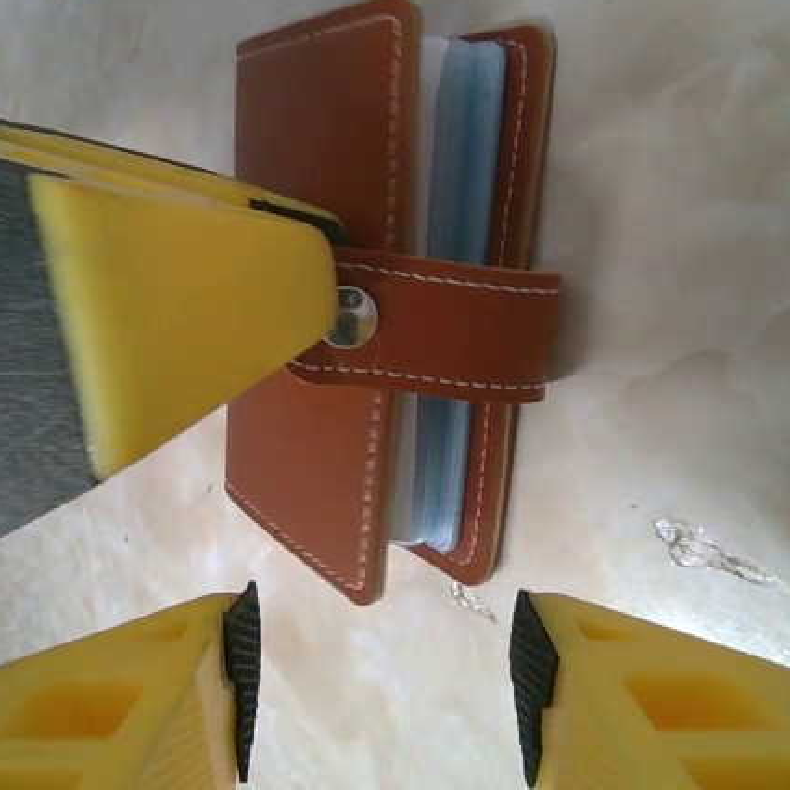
fingertips to the snap: 0.05 metres
approach-axis distance from the fingertips to the holder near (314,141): 0.07 metres
lateral correction for the holder: left
Up/down (gripper camera) from the gripper axis to the holder: up
